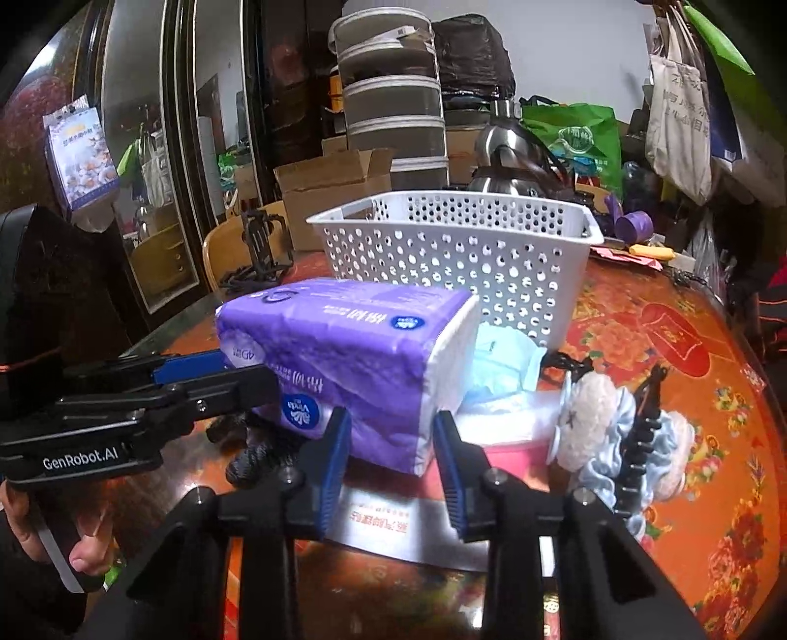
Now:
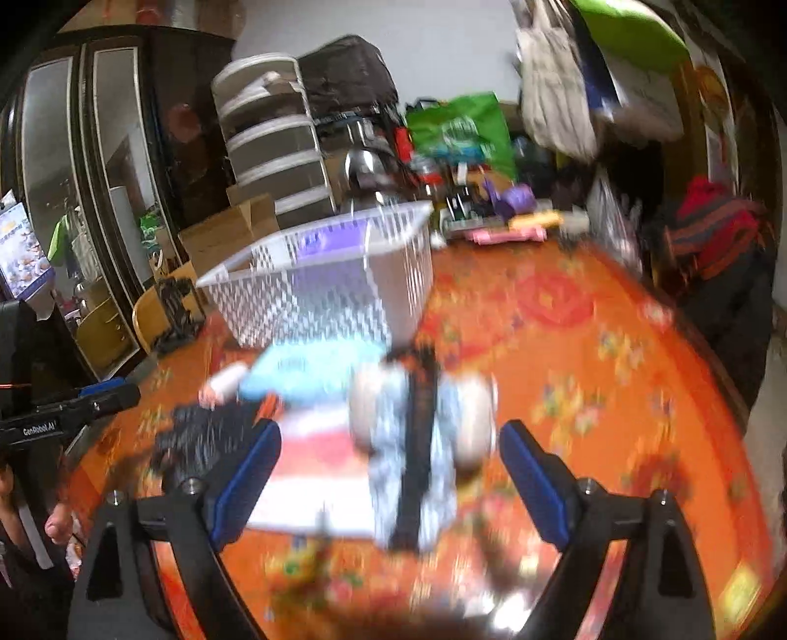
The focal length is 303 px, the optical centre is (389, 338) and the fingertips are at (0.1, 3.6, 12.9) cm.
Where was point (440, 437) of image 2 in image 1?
[647, 475]
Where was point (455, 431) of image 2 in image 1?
[665, 469]
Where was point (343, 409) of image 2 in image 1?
[518, 417]
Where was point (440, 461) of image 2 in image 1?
[643, 500]
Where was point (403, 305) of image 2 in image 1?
[571, 307]
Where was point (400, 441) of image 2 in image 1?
[616, 473]
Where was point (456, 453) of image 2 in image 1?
[656, 494]
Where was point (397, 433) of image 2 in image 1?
[617, 464]
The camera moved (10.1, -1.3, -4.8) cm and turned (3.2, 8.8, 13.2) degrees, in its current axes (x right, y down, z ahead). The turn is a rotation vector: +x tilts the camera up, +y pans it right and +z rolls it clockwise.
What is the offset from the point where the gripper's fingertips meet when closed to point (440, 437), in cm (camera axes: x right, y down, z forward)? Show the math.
In image 1: (647, 475)
Lens distortion: too large to triangulate
Depth by eye ≈ 16.5 cm
Right of the camera ≈ 2.9 cm
Down from the camera ≈ 5.7 cm
From the fingertips = (right, down, depth) - fingertips = (2.9, 5.7, 16.5) - (0.1, 3.6, 12.9) = (2.8, 2.1, 3.6) cm
Would closing now pinch that exact spot? no
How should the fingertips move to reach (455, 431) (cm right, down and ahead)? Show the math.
In image 1: (665, 469)
Lens distortion: too large to triangulate
Depth by eye ≈ 16.3 cm
Right of the camera ≈ 3.7 cm
Down from the camera ≈ 5.3 cm
From the fingertips = (right, down, depth) - fingertips = (3.7, 5.3, 16.3) - (0.1, 3.6, 12.9) = (3.6, 1.7, 3.4) cm
Would closing now pinch that exact spot? no
